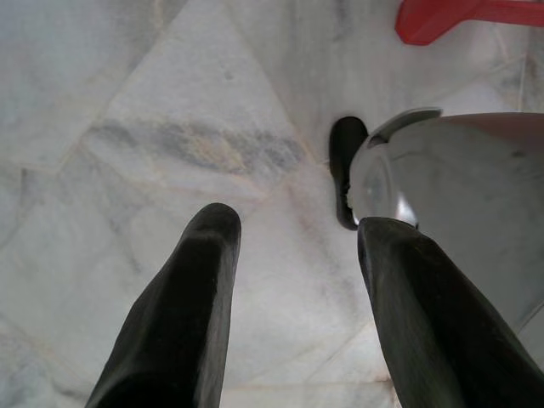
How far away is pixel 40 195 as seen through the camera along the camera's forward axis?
2.154 ft

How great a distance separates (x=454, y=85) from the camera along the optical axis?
1.933 feet

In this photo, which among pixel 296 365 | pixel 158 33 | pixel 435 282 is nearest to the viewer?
pixel 435 282

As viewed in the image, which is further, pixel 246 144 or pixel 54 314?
pixel 54 314

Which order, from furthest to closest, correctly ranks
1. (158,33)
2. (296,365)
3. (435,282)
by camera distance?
(296,365) → (158,33) → (435,282)

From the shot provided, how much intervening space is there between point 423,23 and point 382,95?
122 mm

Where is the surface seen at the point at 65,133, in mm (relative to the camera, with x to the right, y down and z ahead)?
(-383, -128, 631)

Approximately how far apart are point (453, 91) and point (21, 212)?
0.825m

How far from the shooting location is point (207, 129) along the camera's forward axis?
0.613 meters

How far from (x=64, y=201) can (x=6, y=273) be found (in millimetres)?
201

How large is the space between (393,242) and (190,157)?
1.909ft

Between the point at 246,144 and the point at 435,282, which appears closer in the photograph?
the point at 435,282

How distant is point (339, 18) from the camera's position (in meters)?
0.575

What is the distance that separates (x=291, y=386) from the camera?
691 mm

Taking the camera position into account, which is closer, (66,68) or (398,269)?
(398,269)

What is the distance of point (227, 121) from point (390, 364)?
1.873ft

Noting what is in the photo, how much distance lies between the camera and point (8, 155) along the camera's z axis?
645 millimetres

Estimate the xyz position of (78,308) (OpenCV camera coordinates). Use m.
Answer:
(-0.397, 0.211, 0.696)

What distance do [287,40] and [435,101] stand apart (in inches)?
10.78

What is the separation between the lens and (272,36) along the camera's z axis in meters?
0.584

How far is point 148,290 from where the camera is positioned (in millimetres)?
64

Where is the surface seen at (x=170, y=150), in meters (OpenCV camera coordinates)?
(-0.189, -0.097, 0.625)

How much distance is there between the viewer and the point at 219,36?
0.587 m
